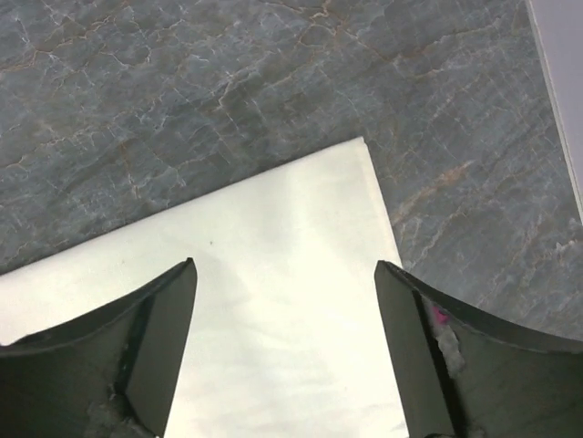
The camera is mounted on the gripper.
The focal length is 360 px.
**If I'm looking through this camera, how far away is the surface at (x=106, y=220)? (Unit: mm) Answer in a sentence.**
The surface at (x=106, y=220) is at a depth of 258 mm.

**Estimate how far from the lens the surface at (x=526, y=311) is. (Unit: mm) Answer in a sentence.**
From the lens, the surface at (x=526, y=311) is about 314 mm away.

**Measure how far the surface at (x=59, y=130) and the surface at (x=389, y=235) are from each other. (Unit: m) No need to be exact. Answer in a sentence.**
The Euclidean distance from the surface at (x=59, y=130) to the surface at (x=389, y=235) measures 0.26 m.

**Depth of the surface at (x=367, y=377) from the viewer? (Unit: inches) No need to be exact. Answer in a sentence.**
The surface at (x=367, y=377) has a depth from the camera of 12 in.

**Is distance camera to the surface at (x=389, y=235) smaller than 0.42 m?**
yes

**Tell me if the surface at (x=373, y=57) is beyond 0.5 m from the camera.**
no

